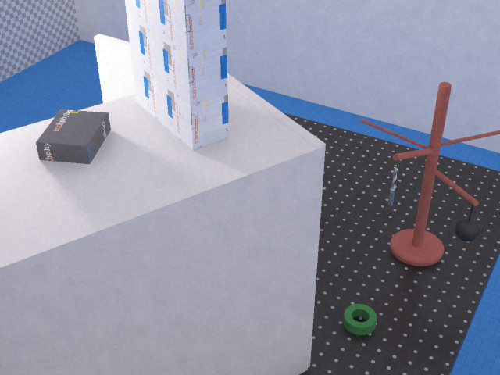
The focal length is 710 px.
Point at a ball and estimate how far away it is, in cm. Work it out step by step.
Position in the image: (467, 230)
Opposite edges: (467, 217), (467, 241)
Size in the image = 241 − 217 = 24 px
Physical size ≈ 4.1 cm
Distance from the camera = focal length × physical size ÷ size in the image = 710 × 4.1 ÷ 24 = 121.3 cm
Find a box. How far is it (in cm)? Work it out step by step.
Position in the image: (73, 137)
Opposite edges: (42, 133), (104, 139)
Size in the image = √((104 − 42)² + (139 − 133)²) = 62 px
Physical size ≈ 7.9 cm
Distance from the camera = focal length × physical size ÷ size in the image = 710 × 7.9 ÷ 62 = 90.5 cm
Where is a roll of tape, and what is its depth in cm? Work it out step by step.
Position in the image: (359, 326)
Opposite edges: (344, 319), (376, 319)
Size in the image = 376 − 344 = 32 px
Physical size ≈ 5.7 cm
Distance from the camera = focal length × physical size ÷ size in the image = 710 × 5.7 ÷ 32 = 126.5 cm
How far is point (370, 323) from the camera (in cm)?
125.2
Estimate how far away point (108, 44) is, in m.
1.212
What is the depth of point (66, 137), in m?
0.902
